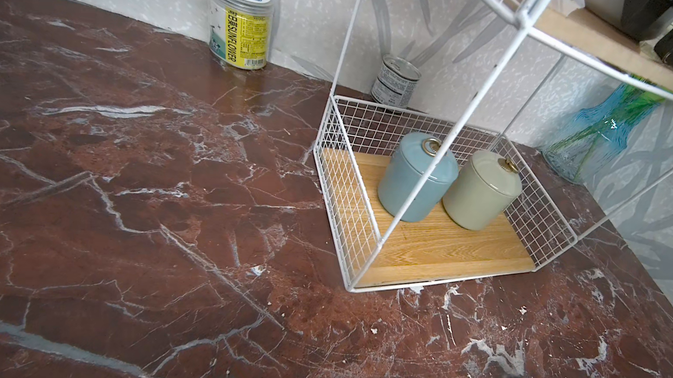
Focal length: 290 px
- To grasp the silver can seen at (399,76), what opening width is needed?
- 6.7 centimeters
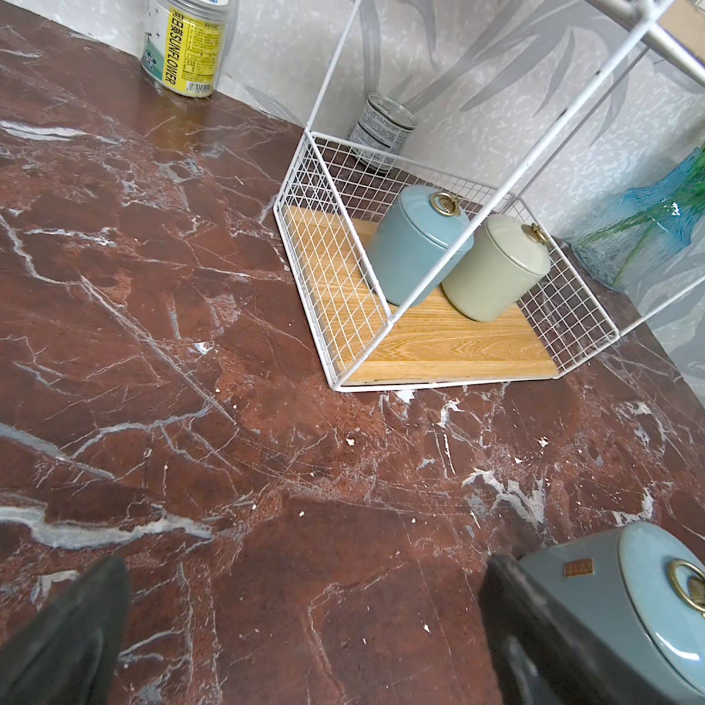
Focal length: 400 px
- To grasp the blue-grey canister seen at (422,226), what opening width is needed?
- 5.7 centimeters
